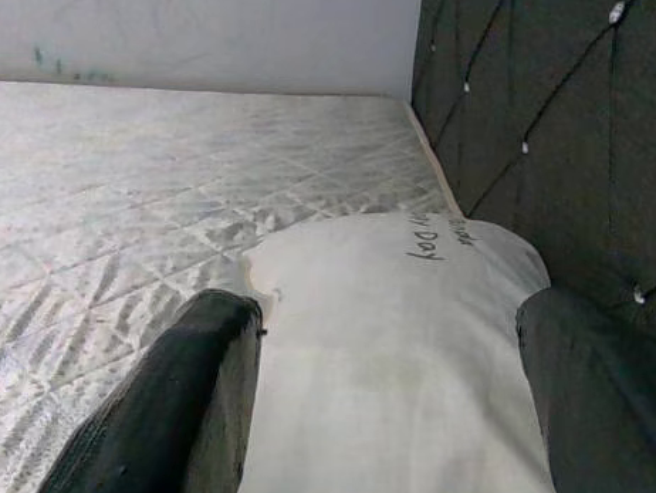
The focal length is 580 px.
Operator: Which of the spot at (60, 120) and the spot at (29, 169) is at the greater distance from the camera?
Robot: the spot at (60, 120)
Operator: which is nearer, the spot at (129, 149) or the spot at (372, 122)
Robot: the spot at (129, 149)
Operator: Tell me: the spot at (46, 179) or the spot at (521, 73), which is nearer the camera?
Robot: the spot at (521, 73)
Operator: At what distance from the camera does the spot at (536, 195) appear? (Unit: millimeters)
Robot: approximately 626 mm
